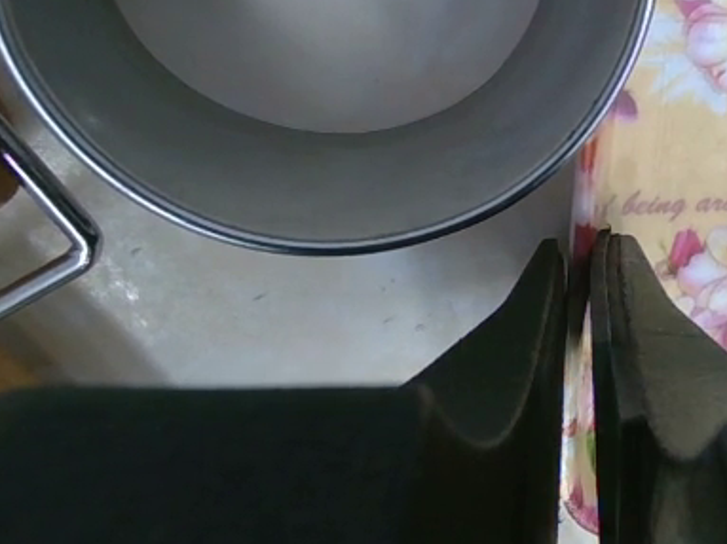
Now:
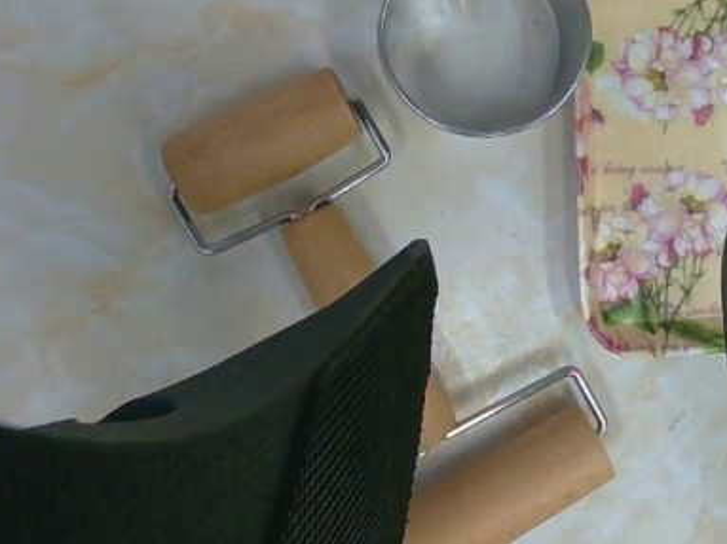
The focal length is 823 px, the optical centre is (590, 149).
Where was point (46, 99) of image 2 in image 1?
out of view
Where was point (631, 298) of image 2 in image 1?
hidden
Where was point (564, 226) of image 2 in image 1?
hidden
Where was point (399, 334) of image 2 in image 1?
on the gripper
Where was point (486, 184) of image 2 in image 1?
hidden
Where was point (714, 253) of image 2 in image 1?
out of view
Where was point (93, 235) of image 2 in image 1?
out of view
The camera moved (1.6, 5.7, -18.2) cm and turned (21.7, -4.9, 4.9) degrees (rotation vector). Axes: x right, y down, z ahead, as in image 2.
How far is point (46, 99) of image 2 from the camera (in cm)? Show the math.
Match in image 1: out of view, so can't triangulate
Depth ≈ 27.1 cm
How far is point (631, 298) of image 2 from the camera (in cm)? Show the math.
Match in image 1: hidden, so can't triangulate
Depth ≈ 32.1 cm
